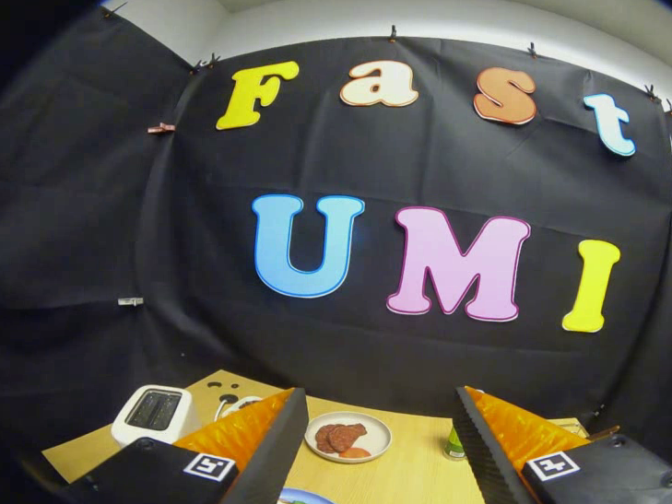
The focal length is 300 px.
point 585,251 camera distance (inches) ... 23.2
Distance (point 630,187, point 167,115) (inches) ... 67.7
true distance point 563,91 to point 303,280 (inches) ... 42.1
